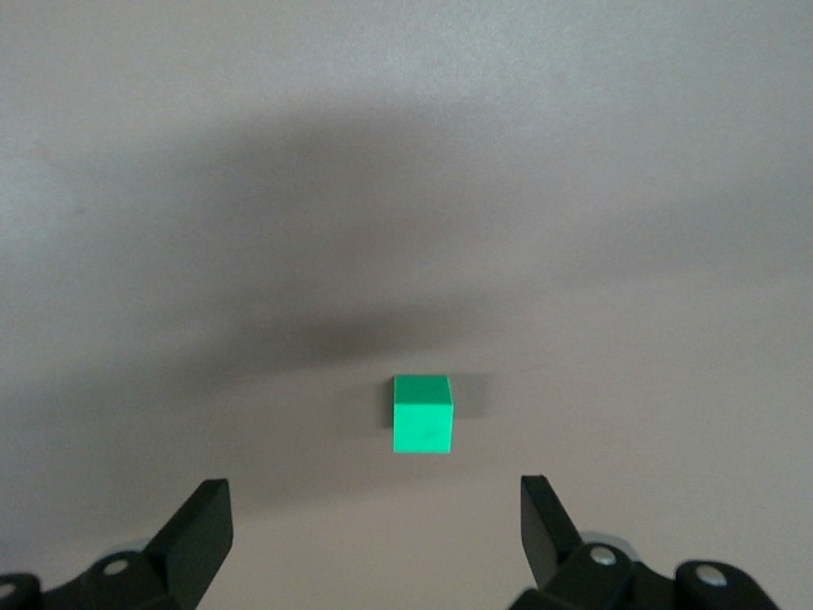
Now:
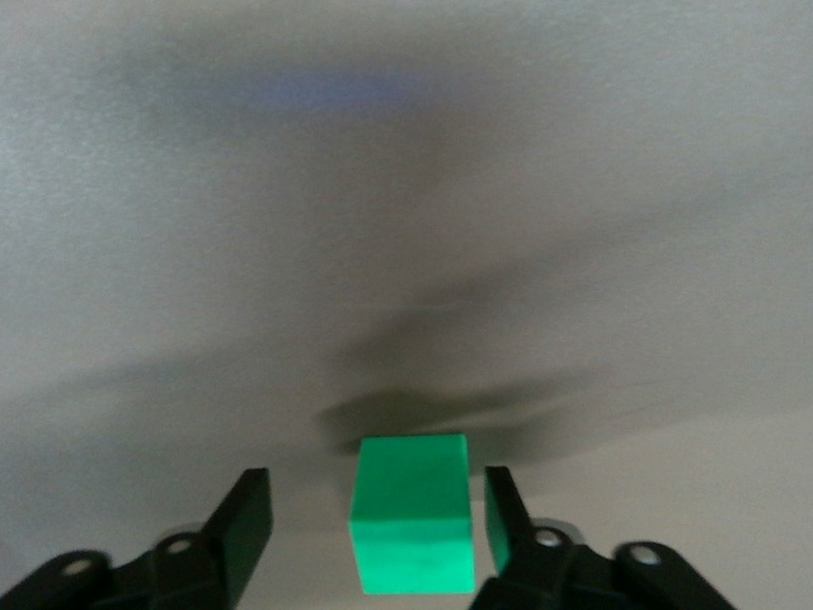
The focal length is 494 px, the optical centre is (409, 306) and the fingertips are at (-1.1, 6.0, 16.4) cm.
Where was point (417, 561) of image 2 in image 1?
[424, 430]
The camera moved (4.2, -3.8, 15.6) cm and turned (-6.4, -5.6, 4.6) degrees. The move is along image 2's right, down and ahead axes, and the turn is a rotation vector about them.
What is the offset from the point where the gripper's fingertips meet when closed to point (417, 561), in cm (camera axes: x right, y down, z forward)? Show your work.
Match in image 1: (424, 430)
Lens distortion: small
Corrected for the turn = (424, 430) rotated by (6.4, 5.6, -4.6) degrees = (479, 370)
Shift in y = 370 − 561 = -191 px
Pixels from centre = 370 − 306 = 64 px
Depth = (focal length × move down − pixels from centre × move ahead) ÷ shift = (494 × (-3.8) − 64 × 15.6) ÷ (-191) = (-1877.2 − 998.4) ÷ (-191) = -2875.6 ÷ (-191) = 15.1 cm
Right of the camera = (x − centre x) × depth ÷ focal length = (417 − 409) × 15.1 ÷ 494 = 0.2 cm
Down from the camera = (y − centre y) × depth ÷ focal length = (561 − 306) × 15.1 ÷ 494 = 7.8 cm
From the fingertips = (right, down, depth) − fingertips = (0.2, 7.8, 15.1) − (-1.1, 6.0, 16.4) = (1.3, 1.8, -1.3) cm
Between the fingers? maybe
